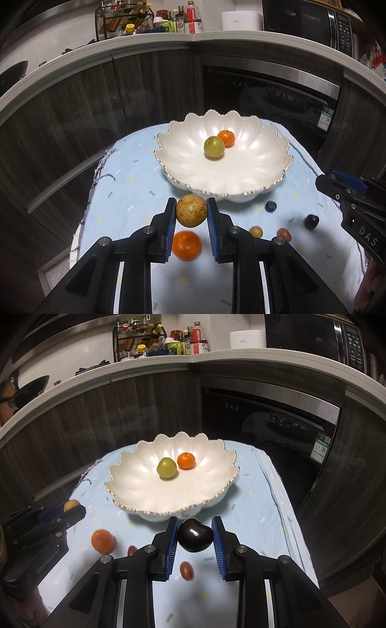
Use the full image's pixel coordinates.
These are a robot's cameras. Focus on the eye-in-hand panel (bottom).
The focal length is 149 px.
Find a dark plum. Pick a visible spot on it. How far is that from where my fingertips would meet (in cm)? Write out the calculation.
Where the fingertips would meet: pixel (195, 522), depth: about 12.9 cm
Dark plum: pixel (194, 535), depth: about 10.4 cm
Ahead = object depth - fingertip depth = 10.4 - 12.9 = -2.5 cm
Right of the fingertips: about -0.1 cm
Down from the fingertips: about 0.3 cm
Straight-line distance = sqrt(ahead^2 + right^2 + down^2) = sqrt((-2.5)^2 + (-0.1)^2 + 0.3^2) = 2.5 cm
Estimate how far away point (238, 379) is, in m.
0.42
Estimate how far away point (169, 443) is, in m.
0.42
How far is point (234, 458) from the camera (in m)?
0.30
